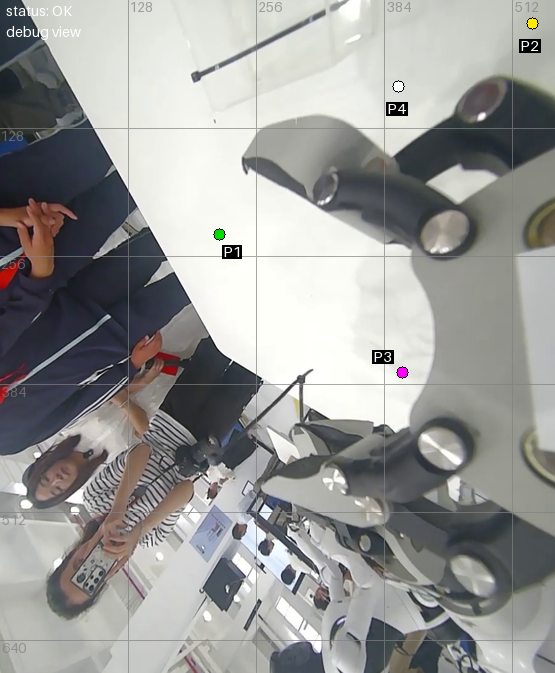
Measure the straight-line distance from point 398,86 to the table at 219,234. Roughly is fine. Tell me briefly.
It comes to 0.24m.
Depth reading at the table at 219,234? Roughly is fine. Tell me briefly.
It's roughly 0.35m from the lens.
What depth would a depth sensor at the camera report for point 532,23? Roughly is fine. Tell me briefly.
It's 0.12m away.
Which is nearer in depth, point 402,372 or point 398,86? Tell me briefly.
Pretty sure it's point 398,86.
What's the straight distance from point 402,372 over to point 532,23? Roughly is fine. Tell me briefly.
I get 0.31m.
